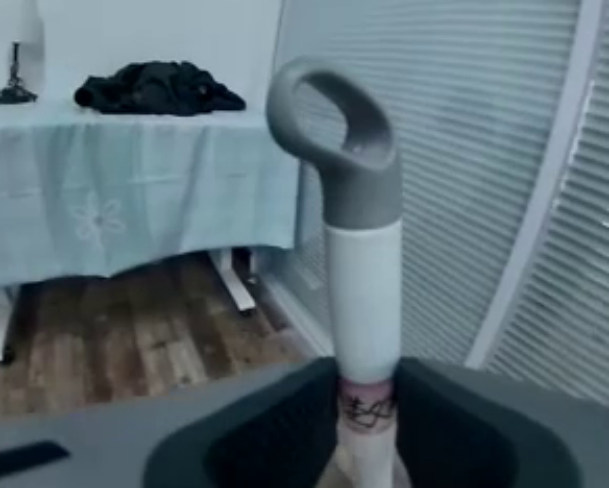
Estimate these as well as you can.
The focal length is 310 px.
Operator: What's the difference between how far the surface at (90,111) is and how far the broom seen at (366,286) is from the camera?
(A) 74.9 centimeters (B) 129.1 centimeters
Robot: A
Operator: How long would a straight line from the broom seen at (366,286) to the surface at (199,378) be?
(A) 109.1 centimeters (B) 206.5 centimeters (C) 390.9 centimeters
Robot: A
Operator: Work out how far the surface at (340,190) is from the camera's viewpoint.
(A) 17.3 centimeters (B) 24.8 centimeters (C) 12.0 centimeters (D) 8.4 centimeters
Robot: D
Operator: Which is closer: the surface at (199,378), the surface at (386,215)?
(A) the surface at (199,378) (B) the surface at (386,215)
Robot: B
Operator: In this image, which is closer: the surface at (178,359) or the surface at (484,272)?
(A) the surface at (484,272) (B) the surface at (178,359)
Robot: A
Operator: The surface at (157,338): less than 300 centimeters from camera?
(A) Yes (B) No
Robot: A
